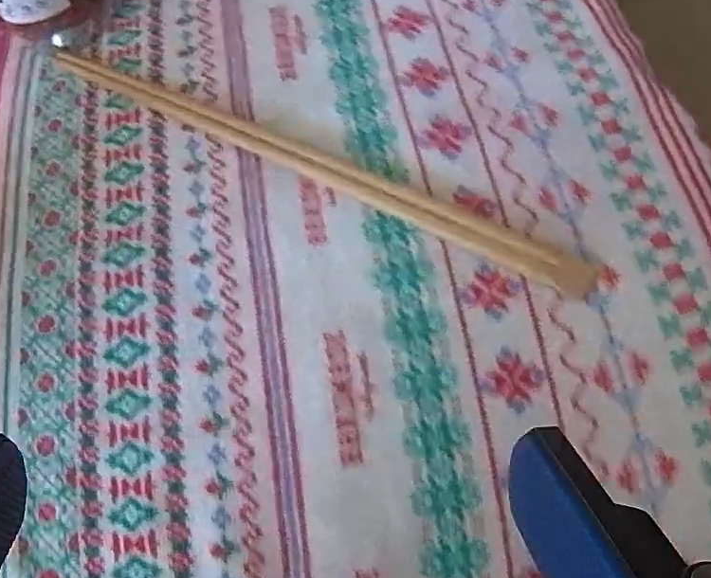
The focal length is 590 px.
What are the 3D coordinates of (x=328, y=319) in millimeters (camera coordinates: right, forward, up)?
(-8, 215, -9)

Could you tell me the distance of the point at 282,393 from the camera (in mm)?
207

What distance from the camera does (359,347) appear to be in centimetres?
21.0

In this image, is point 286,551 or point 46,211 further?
point 46,211

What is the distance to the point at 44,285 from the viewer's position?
0.771 ft

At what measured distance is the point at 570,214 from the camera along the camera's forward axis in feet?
0.71

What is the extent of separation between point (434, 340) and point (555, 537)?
4.27 inches

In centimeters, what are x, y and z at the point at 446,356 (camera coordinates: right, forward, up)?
(2.7, 20.5, -2.0)

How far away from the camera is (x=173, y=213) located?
23.9 cm

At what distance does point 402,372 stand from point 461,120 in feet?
0.30

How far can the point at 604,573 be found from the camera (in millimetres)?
83

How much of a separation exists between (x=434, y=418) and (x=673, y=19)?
60.7cm

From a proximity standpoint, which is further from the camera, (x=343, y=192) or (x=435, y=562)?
(x=343, y=192)

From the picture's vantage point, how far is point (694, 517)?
17.1 cm

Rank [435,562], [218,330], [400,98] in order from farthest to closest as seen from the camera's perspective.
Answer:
1. [400,98]
2. [218,330]
3. [435,562]

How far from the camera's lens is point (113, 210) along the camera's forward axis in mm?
245

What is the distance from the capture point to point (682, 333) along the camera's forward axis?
0.636 ft

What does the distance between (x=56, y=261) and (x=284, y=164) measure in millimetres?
91

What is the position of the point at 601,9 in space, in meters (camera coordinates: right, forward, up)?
(0.100, 0.248, 0.107)

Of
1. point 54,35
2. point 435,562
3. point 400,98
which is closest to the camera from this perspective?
point 435,562

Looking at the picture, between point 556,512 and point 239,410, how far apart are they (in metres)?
0.12

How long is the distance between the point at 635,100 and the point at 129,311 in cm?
19.0
